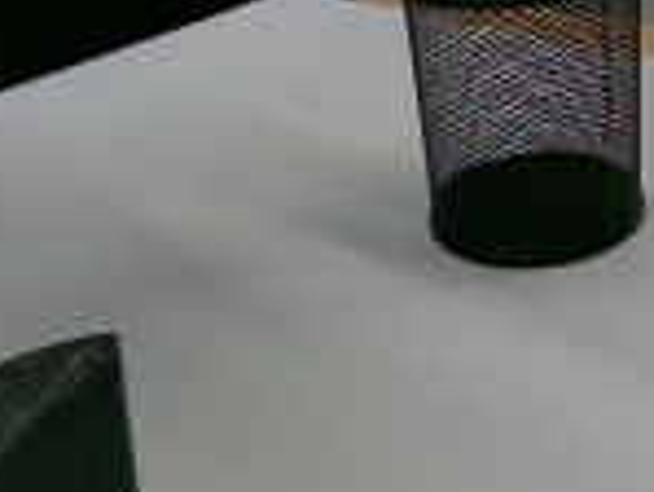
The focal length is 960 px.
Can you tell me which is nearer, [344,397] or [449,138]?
[344,397]

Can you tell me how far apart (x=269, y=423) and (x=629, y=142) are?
0.156 meters

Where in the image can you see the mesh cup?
(528, 94)

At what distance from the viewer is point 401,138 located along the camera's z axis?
45.3 centimetres

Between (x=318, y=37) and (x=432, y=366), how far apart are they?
1.179 feet

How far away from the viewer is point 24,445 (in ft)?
0.248

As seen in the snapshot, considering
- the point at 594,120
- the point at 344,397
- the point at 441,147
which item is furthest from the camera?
the point at 441,147

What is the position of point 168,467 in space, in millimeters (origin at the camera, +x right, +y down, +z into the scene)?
(-44, 63, 277)

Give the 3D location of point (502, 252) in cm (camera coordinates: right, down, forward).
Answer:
(6.3, 0.2, 33.5)

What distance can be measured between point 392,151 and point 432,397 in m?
0.184

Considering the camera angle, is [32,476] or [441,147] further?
[441,147]

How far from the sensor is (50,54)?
3.668ft

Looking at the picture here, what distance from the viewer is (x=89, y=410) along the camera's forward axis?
0.085 metres

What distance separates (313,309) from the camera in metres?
0.336

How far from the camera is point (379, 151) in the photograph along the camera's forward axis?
0.444 metres

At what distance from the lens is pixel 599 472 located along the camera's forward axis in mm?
239

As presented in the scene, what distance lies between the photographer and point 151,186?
0.454 m

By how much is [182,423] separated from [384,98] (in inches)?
10.11
